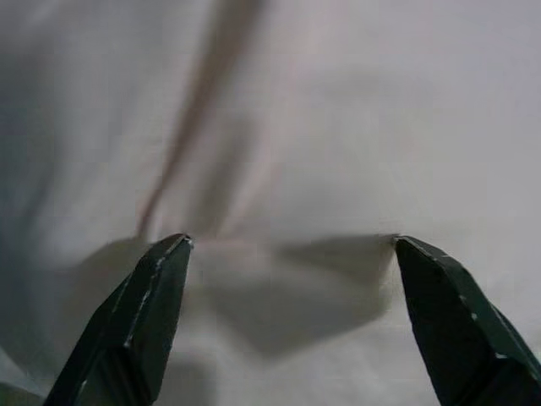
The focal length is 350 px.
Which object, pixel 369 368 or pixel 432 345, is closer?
pixel 432 345

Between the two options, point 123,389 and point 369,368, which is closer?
point 123,389

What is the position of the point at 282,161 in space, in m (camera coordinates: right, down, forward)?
(0.003, -0.012, 0.101)

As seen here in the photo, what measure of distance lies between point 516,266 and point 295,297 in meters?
0.07

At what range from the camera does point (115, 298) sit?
79 millimetres

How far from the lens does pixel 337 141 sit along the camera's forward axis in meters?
0.10

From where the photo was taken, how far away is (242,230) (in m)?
0.11

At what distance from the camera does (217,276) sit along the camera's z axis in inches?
4.43

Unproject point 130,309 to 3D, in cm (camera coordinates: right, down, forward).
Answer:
(-3.1, 2.4, 7.6)

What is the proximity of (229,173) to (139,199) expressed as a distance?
0.102 ft

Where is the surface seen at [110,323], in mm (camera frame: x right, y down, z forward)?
(-34, 25, 71)

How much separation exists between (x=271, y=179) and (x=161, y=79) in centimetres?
4.1

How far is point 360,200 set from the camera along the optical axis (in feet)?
0.36

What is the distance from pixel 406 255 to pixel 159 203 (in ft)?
0.25

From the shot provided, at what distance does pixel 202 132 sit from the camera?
97mm

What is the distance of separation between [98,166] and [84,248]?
1.07 inches

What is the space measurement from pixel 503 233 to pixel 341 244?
0.174 feet

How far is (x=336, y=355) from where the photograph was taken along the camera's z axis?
12.1cm

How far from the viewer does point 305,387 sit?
12.4 cm

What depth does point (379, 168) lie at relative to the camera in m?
0.11
